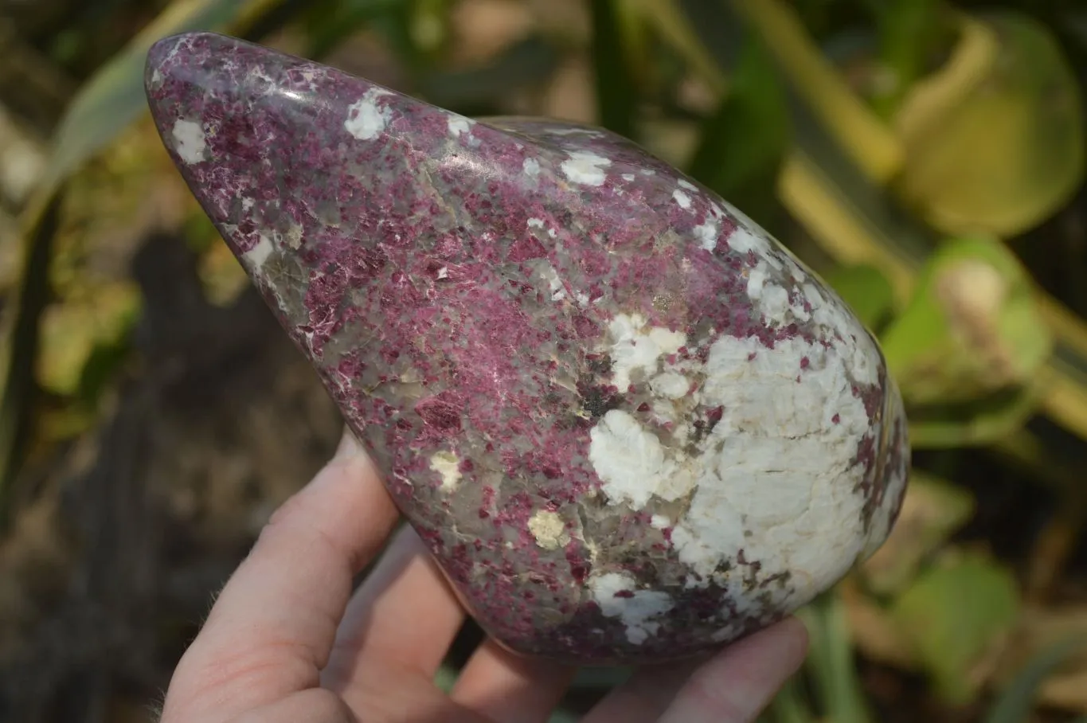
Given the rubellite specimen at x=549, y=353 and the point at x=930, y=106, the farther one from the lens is the point at x=930, y=106.
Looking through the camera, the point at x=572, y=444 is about 0.267 metres away.
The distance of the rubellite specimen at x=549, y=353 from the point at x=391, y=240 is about 0.036 metres.
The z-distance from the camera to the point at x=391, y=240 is 0.266 metres.
